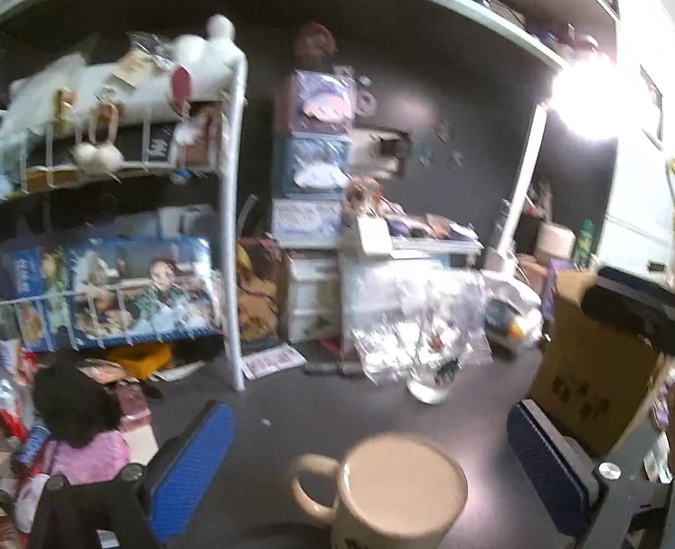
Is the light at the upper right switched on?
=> Yes, it is.
Range to the bright lamp at (584,92)? Reply in plain English.
=> 34.2 cm or so.
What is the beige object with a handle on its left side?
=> It is a mug.
Compare the depth of the surface at (173,203) and the surface at (264,463). Which is farther? Reply in plain English.
=> The surface at (173,203) is the farther one.
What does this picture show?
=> It shows a cluttered dark desk with a mug between two blue gripper pads, along with shelves, boxes, plastic bags and a glowing lamp.
Need the closer of the cream mug at (391,508) and the surface at (251,155) to the camera. Reply in plain English.
=> That's the cream mug at (391,508).
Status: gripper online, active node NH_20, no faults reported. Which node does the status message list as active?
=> The active node is NH_20.
What distance is the surface at (129,342) from the camera at? Reply in plain English.
=> Its depth is about 29.9 cm.
